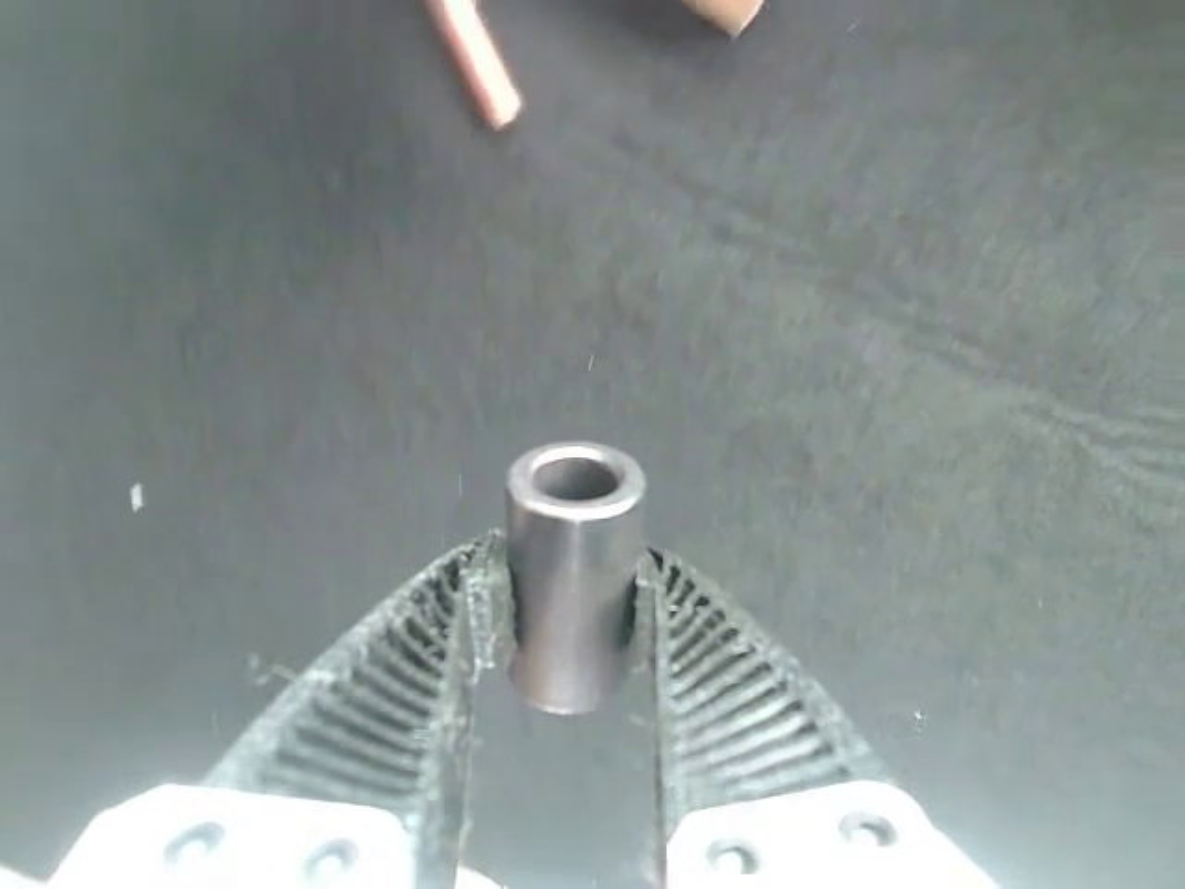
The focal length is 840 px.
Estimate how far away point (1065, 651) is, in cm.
25.9
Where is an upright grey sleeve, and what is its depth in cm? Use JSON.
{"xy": [576, 538], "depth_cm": 11.5}
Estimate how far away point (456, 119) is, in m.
0.24
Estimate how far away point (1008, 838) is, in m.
0.26
